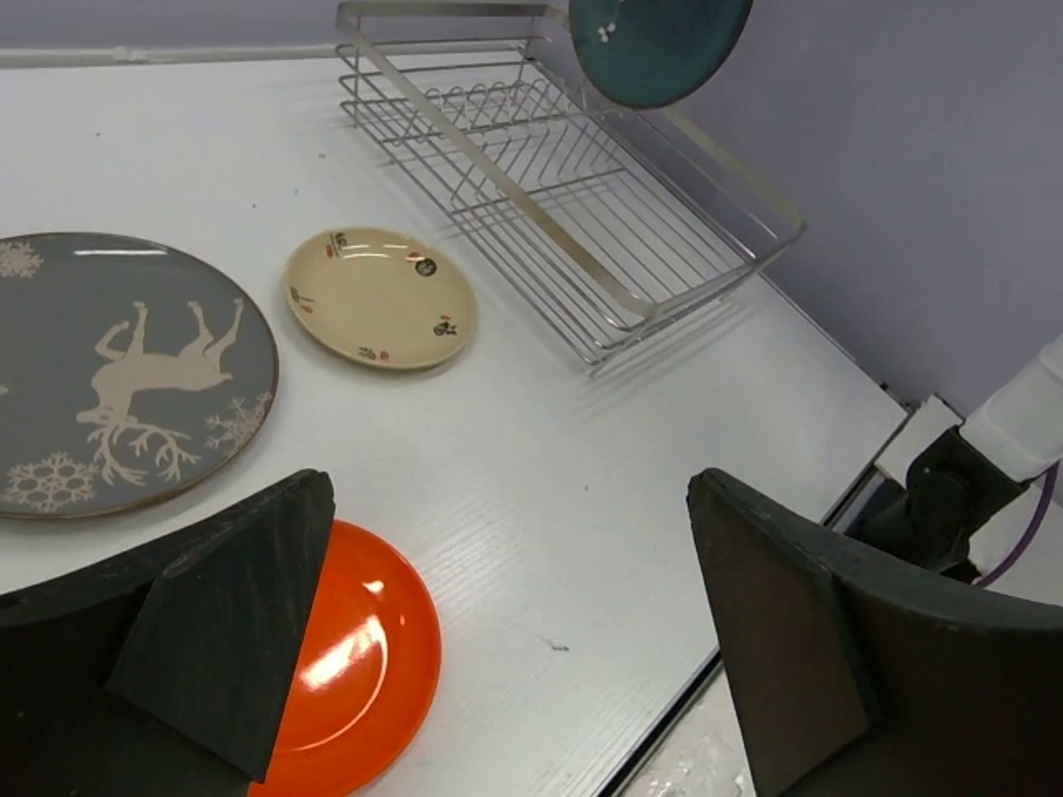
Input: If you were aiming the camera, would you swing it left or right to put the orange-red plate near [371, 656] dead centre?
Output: left
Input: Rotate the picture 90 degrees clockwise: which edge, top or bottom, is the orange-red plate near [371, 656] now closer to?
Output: top
